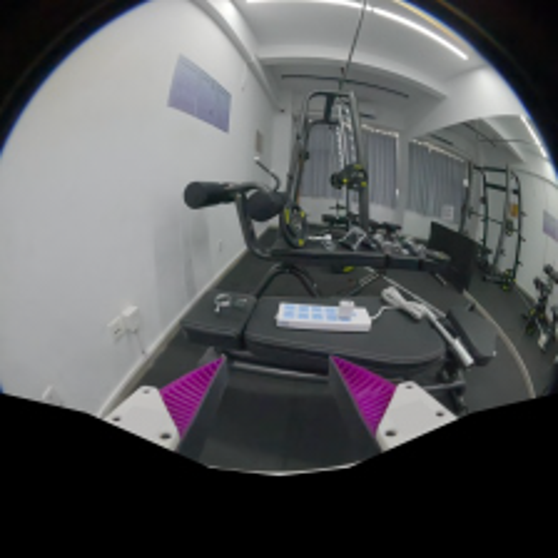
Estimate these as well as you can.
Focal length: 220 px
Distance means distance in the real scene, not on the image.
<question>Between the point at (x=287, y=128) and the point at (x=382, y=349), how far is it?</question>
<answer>14.2 ft</answer>
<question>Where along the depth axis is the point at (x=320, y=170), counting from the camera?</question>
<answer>13.9 ft</answer>
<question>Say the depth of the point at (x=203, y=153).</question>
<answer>4.5 ft</answer>
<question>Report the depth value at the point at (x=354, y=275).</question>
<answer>7.9 ft</answer>
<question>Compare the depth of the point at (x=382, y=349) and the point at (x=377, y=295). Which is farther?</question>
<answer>The point at (x=377, y=295)</answer>
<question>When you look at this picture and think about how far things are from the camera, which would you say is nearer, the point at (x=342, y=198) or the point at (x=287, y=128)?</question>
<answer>The point at (x=287, y=128)</answer>
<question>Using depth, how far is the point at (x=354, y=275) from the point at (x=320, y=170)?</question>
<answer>9.6 ft</answer>
